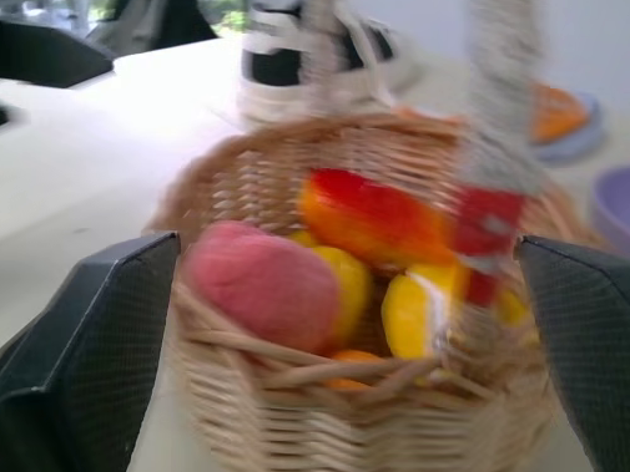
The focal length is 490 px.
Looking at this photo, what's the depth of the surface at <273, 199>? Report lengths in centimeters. 29.6 cm.
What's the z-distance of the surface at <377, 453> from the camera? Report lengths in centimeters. Estimated at 15.0 cm.
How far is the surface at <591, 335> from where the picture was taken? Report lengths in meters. 0.077 m or so.
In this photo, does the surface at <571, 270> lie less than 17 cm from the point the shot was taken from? yep
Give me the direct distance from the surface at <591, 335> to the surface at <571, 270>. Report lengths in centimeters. Straight line: 1.2 cm.
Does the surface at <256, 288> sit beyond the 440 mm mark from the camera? nope
